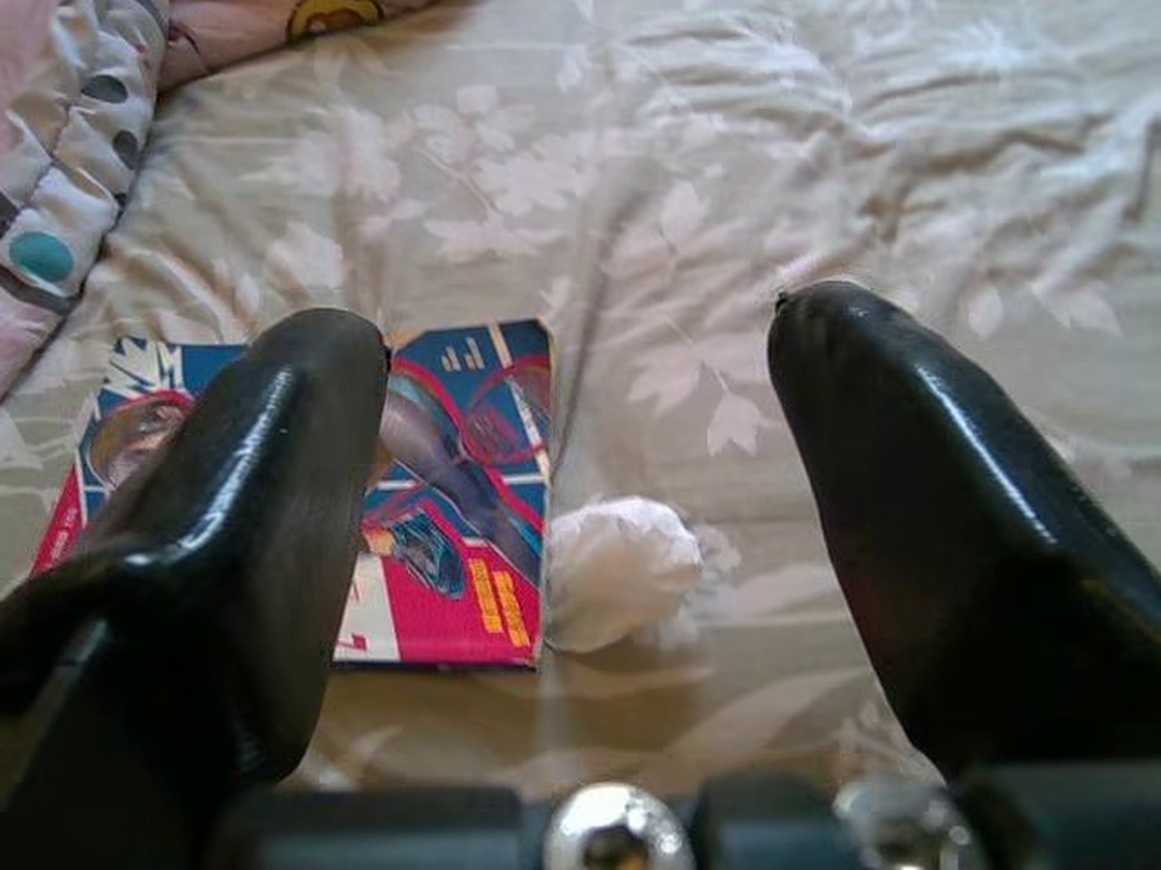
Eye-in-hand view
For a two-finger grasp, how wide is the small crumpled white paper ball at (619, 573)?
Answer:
0.060m
